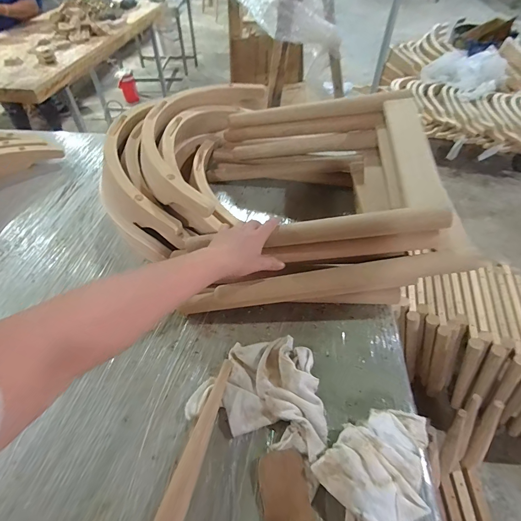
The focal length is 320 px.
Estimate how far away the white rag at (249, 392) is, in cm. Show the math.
Edges: (184, 407), (324, 407)
True size: about 21.7 cm
Apparent size = 324 - 184 = 140 px
Distance = focal length * true size / apparent size = 320 * 21.7 / 140 = 49.6 cm
